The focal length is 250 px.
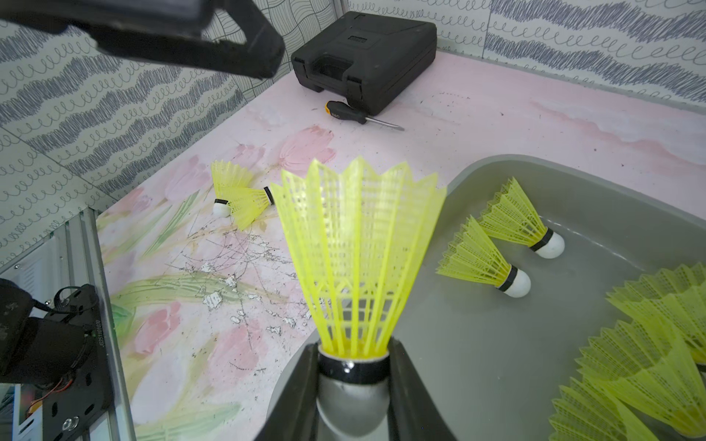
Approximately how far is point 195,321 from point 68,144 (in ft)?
1.364

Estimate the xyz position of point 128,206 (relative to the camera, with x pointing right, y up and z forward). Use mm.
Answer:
(-429, 16, 477)

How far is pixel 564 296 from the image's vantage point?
23.4 centimetres

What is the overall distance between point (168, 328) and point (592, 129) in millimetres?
608

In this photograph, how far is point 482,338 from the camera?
23.3 centimetres

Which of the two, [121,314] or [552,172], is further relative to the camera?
[121,314]

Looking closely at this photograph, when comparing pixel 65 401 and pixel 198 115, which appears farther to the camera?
pixel 198 115

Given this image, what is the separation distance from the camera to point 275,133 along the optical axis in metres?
0.487

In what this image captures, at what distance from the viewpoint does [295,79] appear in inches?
22.82

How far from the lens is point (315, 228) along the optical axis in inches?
3.40

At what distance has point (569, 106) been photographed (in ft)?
1.160

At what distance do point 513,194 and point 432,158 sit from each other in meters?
0.143

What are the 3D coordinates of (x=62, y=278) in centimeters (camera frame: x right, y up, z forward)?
(-48.3, -9.9, 41.4)

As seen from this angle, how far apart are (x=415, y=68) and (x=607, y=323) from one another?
16.55 inches

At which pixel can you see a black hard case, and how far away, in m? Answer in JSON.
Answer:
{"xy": [366, 49], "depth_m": 0.441}

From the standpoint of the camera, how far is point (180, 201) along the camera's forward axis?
449 millimetres

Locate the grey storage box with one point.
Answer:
(572, 168)

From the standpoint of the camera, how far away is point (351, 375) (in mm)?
75

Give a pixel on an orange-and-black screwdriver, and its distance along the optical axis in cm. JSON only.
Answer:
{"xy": [351, 113], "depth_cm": 43.3}

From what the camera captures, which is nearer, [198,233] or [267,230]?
[267,230]
